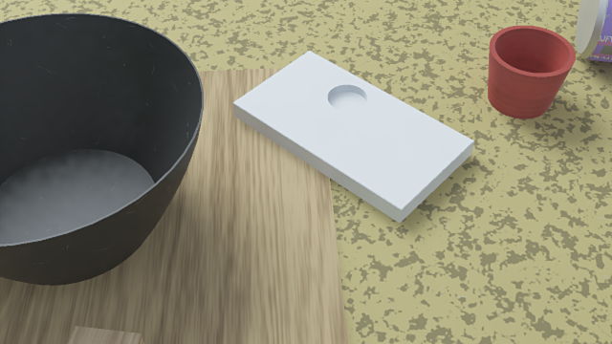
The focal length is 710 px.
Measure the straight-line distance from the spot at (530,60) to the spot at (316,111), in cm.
16.8 cm.
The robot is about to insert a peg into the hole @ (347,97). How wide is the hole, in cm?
2.9 cm.
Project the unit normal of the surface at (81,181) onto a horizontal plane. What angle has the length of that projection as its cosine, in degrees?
90 deg.
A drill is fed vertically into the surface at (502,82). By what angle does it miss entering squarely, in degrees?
81 deg.
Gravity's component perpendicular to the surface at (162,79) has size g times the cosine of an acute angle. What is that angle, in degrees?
68 deg.
